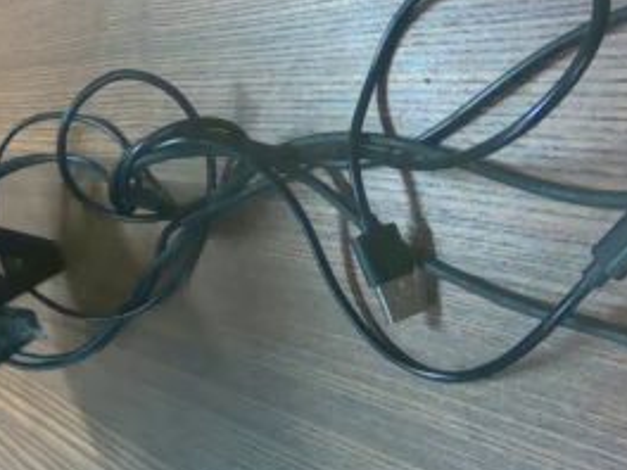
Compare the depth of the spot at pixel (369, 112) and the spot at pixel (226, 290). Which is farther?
The spot at pixel (226, 290).
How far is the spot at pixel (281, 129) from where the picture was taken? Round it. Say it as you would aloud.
Twenty-eight centimetres.
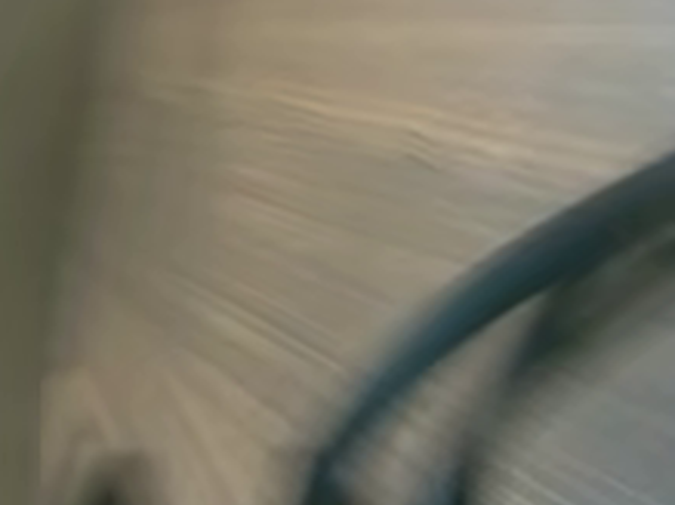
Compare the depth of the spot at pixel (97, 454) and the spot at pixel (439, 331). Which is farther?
The spot at pixel (97, 454).
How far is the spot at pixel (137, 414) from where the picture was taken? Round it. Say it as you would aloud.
Fifty centimetres.
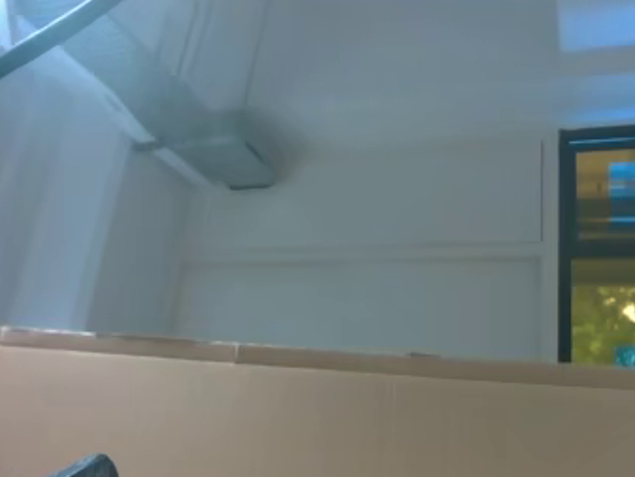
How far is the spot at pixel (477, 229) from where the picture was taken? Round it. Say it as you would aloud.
Two hundred seventy-four centimetres.
